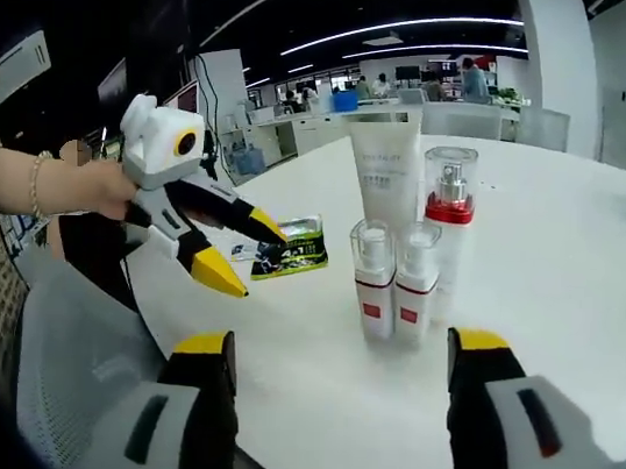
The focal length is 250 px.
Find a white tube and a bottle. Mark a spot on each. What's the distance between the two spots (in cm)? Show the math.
White tube: at (388, 157), depth ≈ 17.8 cm
Bottle: at (370, 235), depth ≈ 16.7 cm
Offset across the image ≈ 6.0 cm
Depth offset = 17.8 - 16.7 = 1.1 cm
Distance = √(offset across the image² + depth offset²) = √(6.0² + 1.1²) = 6.1 cm
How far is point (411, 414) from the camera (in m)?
0.145
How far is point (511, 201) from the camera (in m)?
0.401
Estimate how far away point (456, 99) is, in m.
3.404
